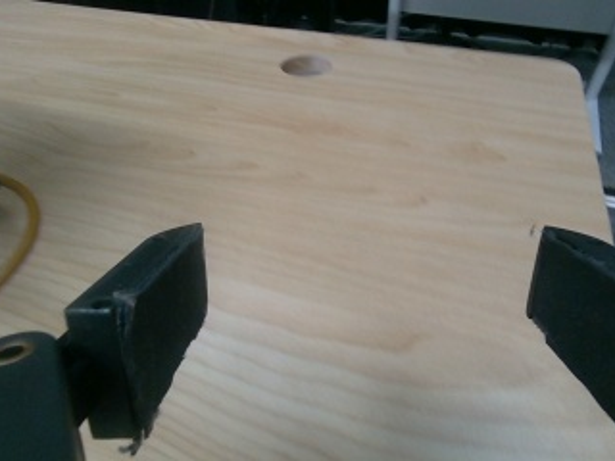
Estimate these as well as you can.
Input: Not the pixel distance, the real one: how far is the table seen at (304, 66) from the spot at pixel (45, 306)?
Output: About 30.6 cm.
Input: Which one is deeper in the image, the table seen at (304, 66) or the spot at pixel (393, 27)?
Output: The spot at pixel (393, 27).
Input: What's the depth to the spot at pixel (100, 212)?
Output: About 26.9 cm.
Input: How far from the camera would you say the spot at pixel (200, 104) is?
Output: About 36.1 cm.
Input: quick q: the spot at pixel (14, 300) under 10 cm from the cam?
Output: No.
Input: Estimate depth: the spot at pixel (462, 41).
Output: About 187.8 cm.
